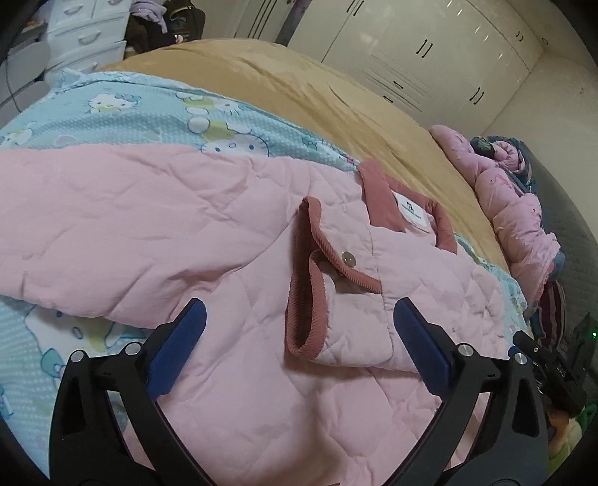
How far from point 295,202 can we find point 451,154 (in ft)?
4.470

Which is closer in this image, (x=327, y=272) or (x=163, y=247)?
(x=163, y=247)

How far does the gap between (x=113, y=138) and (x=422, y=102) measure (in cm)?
265.8

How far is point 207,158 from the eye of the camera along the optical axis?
0.203 meters

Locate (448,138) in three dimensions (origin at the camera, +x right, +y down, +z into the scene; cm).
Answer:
(95.1, -63.5, 113.2)

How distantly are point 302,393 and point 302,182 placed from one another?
20.8 centimetres

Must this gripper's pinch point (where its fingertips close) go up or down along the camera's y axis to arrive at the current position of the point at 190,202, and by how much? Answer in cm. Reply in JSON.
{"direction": "up", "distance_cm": 6.3}

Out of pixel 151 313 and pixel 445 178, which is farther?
pixel 445 178

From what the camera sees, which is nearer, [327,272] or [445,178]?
[327,272]

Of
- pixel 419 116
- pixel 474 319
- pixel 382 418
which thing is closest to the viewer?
pixel 382 418

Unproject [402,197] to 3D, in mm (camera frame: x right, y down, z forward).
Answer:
(177, -70, 361)

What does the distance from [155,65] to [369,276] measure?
61.4cm

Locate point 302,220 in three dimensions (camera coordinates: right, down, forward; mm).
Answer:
(4, -17, 217)

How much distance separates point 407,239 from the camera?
9.86 inches

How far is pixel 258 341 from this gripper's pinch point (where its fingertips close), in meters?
0.045

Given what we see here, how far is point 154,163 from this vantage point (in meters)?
0.172

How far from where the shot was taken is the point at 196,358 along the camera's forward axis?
11.3 cm

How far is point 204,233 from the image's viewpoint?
16.0 centimetres

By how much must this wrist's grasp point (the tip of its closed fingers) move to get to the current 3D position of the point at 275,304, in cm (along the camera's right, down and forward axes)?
(-1.7, 1.4, 3.2)

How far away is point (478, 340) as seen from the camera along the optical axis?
20.9 cm

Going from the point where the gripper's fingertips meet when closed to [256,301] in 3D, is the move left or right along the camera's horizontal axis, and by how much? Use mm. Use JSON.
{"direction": "left", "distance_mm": 30}

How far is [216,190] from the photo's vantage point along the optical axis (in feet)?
0.621

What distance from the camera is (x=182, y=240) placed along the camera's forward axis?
144mm

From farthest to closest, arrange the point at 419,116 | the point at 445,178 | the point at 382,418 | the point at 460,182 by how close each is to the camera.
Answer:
the point at 419,116 > the point at 460,182 > the point at 445,178 > the point at 382,418

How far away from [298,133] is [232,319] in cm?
31.9

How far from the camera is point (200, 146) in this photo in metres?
0.260

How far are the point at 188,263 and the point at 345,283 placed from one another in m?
0.119
